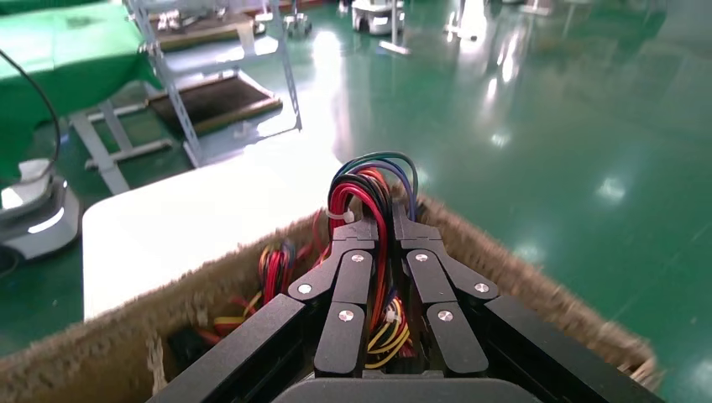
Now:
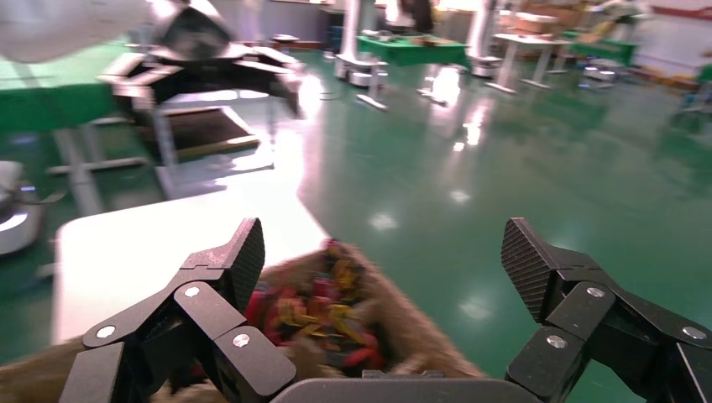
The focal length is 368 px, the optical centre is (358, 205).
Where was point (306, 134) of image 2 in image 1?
[329, 91]
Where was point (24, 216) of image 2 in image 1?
[62, 209]
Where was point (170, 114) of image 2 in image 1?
[185, 89]
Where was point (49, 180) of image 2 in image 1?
[85, 175]
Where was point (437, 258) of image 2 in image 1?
[486, 204]
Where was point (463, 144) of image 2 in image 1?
[498, 80]
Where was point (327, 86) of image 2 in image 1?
[345, 40]
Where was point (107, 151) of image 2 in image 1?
[133, 139]
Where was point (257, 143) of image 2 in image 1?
[279, 105]
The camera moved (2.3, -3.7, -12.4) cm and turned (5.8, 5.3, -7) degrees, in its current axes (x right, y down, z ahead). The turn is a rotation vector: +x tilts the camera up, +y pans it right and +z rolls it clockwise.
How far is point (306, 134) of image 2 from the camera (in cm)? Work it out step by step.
Match in image 1: (329, 91)
Lens distortion: small
Corrected for the turn = (329, 91) rotated by (-5.8, -5.3, 7) degrees = (307, 125)
Shift in y = 125 − 134 = -9 px, too small to triangulate
Depth by eye ≈ 313.8 cm
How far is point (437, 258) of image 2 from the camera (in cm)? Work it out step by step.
Match in image 1: (486, 204)
Lens distortion: small
Corrected for the turn = (486, 204) rotated by (-5.8, -5.3, 7) degrees = (447, 254)
Shift in x = 447 − 437 = 10 px
Pixels from centre = 447 − 358 = 89 px
Depth = (focal length × move right − pixels from centre × move ahead) ÷ shift = (368 × 2.3 − 89 × (-12.4)) ÷ 10 = (846.4 − (-1103.6)) ÷ 10 = 1950 ÷ 10 = 195.0 cm
